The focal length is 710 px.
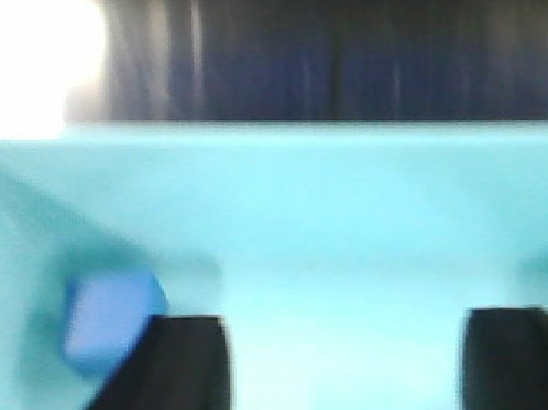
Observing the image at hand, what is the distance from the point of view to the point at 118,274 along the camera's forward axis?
0.313 metres

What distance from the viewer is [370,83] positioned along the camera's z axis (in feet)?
1.344

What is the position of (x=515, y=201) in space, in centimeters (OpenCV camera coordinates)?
(10.3, -0.1, 29.4)

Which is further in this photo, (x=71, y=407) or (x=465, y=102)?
(x=465, y=102)

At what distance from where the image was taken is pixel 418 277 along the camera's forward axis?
1.107 feet

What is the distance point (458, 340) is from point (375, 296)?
0.043 m

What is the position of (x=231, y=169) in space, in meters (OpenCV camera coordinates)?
(-0.017, -0.014, 0.288)

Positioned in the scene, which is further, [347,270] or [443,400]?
[347,270]

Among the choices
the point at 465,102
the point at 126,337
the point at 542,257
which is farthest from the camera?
the point at 465,102

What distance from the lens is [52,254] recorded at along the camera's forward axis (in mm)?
338

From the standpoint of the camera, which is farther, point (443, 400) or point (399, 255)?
point (399, 255)

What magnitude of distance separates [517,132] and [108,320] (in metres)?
0.181

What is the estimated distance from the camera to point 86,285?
12.26 inches

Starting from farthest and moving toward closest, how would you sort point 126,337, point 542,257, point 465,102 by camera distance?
1. point 465,102
2. point 542,257
3. point 126,337

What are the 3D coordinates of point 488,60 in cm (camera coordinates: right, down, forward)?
(12.9, -8.7, 41.4)

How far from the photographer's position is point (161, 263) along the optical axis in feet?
1.152

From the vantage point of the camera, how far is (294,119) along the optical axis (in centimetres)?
39.9

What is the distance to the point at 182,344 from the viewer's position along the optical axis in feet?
0.340

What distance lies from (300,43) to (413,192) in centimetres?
16.9

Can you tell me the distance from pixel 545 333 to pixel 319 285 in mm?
243

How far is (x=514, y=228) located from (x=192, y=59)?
0.709 ft

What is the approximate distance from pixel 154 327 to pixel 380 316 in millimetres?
234

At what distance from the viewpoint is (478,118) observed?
1.288ft
